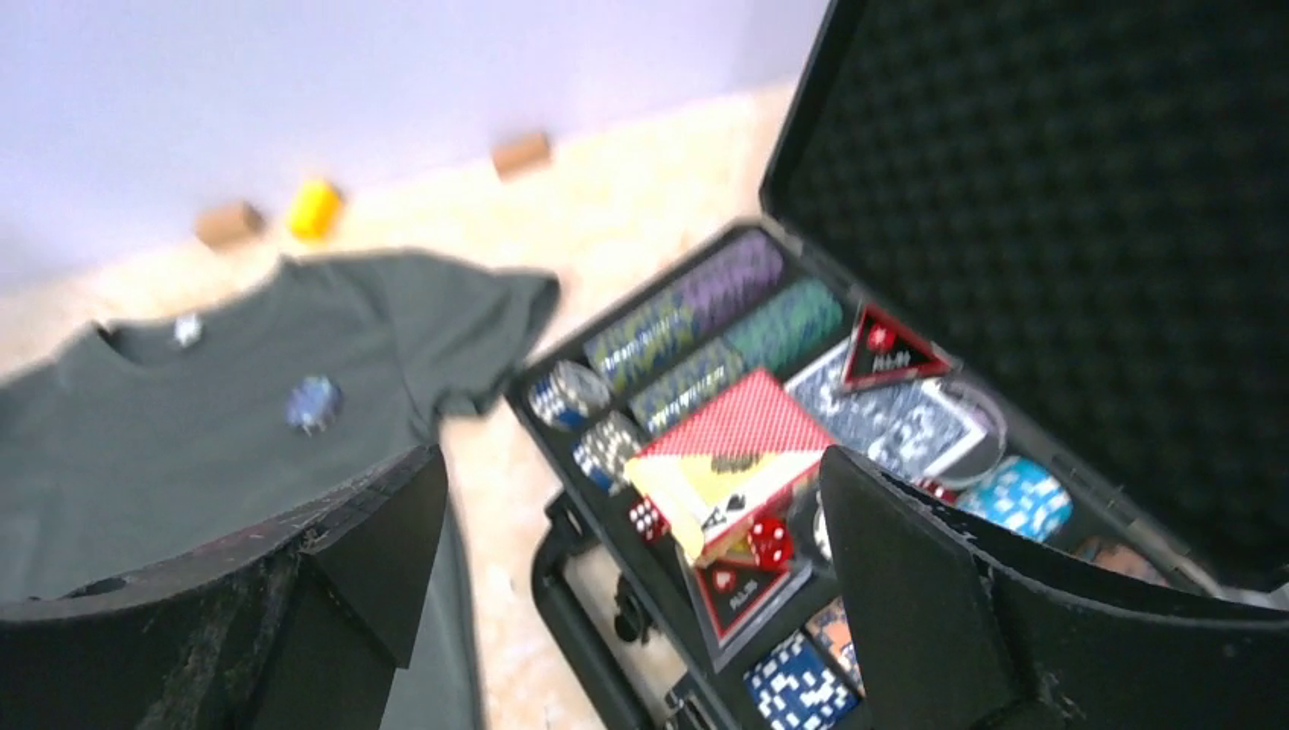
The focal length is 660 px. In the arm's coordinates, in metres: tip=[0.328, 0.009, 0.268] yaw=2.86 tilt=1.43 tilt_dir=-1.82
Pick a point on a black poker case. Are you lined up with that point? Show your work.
Black poker case: pixel (1049, 228)
Going straight down, the gripper lands at: (716, 629)
Offset right in the image ≈ 0.175 m
Offset up in the image ≈ 0.159 m
Image right, in the arm's axes = (cos(yaw), sin(yaw)) = (cos(2.86), sin(2.86)) = (-0.961, 0.278)
Image up, in the arm's axes = (-sin(yaw), cos(yaw)) = (-0.278, -0.961)
Move = offset right × image right + offset up × image up = 0.175 × (-0.961, 0.278) + 0.159 × (-0.278, -0.961) = (-0.212, -0.104) m
Goal = tip + move = (0.328, 0.009) + (-0.212, -0.104) = (0.116, -0.095) m
Distance to move = √((-0.212)² + (-0.104)²) = 0.236 m
Lined up (within 0.02 m)? 0.236 ≥ 0.02, so no
